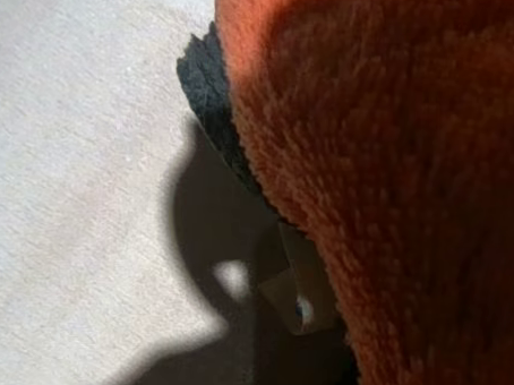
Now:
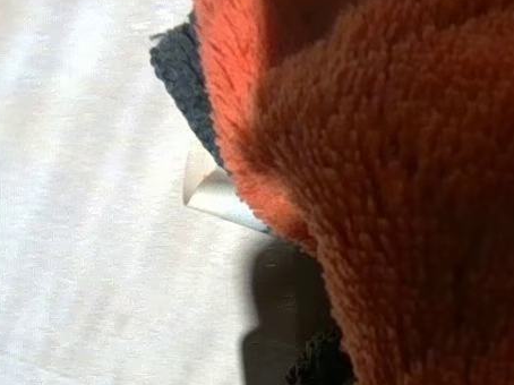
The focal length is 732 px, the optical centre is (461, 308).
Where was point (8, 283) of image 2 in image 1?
out of view
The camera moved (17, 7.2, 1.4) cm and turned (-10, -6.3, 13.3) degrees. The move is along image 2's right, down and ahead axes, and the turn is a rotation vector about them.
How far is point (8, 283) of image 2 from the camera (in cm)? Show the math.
Same point in image 1: out of view, so can't triangulate
Depth ≈ 13.5 cm
